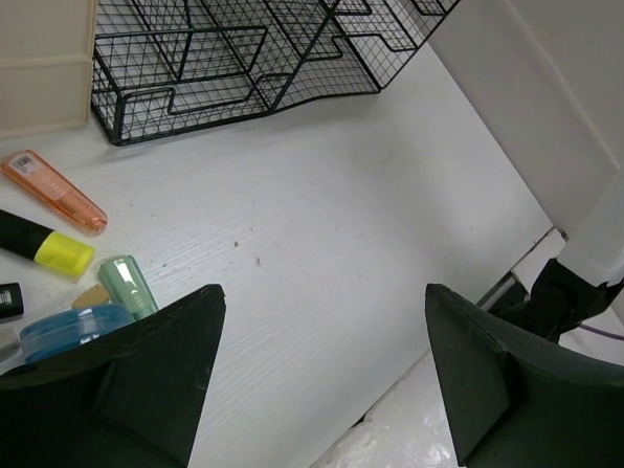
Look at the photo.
1. Left/right offset of the blue round container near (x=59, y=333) with respect to the end effector, in cm?
left by 16.5
2. what's the forward distance to the blue round container from the fingertips along the tool axis
I need it in cm.
3.5
